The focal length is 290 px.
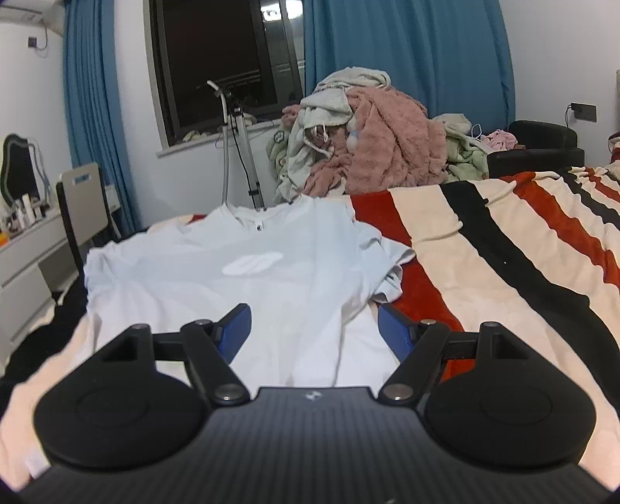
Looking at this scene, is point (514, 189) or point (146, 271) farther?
point (514, 189)

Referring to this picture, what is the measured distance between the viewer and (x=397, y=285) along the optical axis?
1.074 ft

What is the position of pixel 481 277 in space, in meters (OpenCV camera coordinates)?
(0.228, 0.049, 0.347)

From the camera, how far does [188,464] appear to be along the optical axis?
0.04 meters

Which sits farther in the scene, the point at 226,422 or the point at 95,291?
the point at 95,291

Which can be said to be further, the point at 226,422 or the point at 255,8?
the point at 255,8

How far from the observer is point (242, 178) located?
1.56 m

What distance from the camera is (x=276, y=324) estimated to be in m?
0.30

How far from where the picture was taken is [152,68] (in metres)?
1.41

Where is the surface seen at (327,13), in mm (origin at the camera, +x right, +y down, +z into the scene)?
(66, -1310, 1267)

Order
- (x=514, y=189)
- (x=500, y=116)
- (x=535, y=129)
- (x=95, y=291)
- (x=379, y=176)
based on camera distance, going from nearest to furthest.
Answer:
(x=95, y=291) < (x=514, y=189) < (x=379, y=176) < (x=535, y=129) < (x=500, y=116)

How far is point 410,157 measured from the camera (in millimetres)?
1078

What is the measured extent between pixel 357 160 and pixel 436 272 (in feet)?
2.56

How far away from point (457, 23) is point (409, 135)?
1.13 meters

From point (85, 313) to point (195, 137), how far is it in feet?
5.09

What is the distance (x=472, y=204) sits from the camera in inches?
20.52

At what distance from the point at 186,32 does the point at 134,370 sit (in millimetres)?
2103

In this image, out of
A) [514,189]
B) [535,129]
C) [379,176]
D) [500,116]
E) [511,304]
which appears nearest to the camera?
[511,304]

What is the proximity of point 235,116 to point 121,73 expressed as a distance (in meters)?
1.06

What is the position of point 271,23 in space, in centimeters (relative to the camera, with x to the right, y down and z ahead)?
(-28.6, -138.9, 142.8)

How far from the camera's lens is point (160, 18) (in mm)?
1291

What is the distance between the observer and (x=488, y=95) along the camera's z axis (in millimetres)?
1489

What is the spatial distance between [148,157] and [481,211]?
1887mm
